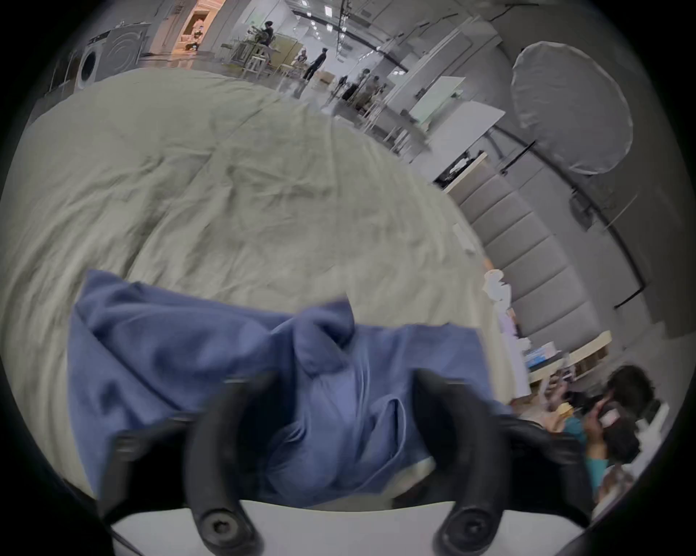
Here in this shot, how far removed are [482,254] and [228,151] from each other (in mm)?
976

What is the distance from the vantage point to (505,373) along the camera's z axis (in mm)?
385

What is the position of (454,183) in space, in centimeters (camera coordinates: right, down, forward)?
(66.3, -59.7, 109.7)

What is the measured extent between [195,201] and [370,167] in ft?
1.56

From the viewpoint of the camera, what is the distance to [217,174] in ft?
0.63

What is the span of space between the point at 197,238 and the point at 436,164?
320.1 cm

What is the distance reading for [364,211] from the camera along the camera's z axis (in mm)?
339

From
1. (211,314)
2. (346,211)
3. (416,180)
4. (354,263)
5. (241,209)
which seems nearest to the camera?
(211,314)

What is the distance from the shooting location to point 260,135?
0.956 feet

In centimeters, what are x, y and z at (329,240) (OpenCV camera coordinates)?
(-2.3, -4.7, 24.5)

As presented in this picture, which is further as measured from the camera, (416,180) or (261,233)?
(416,180)

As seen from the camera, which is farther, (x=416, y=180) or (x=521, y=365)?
(x=416, y=180)

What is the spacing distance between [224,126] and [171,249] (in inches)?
10.99

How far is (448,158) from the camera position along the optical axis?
7.626 feet

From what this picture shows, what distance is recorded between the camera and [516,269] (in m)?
0.72

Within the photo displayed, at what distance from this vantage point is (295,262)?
19.8cm

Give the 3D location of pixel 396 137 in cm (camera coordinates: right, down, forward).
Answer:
(113.8, -335.4, 407.9)

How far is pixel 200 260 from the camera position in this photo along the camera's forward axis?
0.14 m

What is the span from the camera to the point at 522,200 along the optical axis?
0.72m

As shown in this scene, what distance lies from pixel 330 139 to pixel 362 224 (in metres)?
0.35

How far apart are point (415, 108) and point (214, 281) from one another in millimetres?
4833

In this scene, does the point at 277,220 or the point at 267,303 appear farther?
the point at 277,220

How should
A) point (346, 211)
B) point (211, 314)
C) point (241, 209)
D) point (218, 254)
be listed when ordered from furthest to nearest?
point (346, 211) → point (241, 209) → point (218, 254) → point (211, 314)
